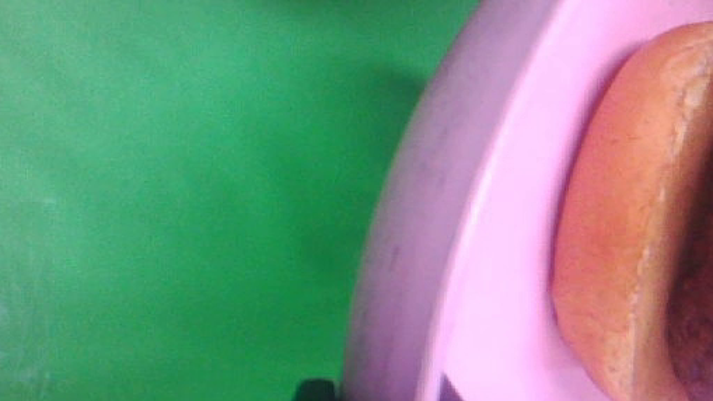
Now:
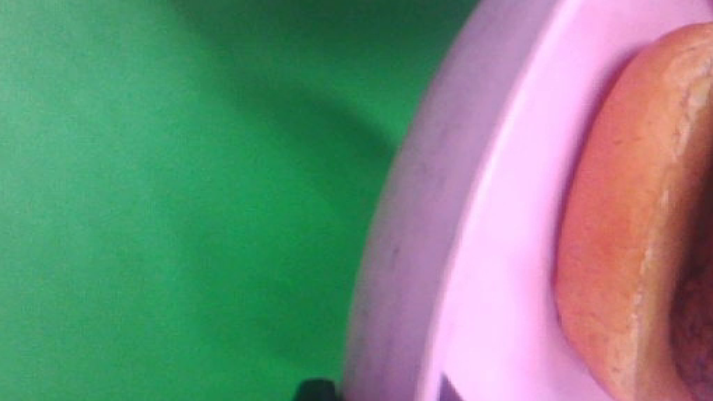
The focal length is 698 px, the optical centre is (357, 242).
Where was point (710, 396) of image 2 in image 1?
moved
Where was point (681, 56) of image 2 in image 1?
moved
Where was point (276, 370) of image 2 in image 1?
hidden
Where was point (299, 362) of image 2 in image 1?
hidden
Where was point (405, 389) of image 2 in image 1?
moved
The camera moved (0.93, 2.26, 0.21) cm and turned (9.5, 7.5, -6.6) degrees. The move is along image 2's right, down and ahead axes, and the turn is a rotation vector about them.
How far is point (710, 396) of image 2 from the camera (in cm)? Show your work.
Match in image 1: it moved, so can't triangulate
Estimated depth: about 14.7 cm
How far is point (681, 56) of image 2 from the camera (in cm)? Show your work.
Match in image 1: it moved, so can't triangulate
Estimated depth: about 14.2 cm
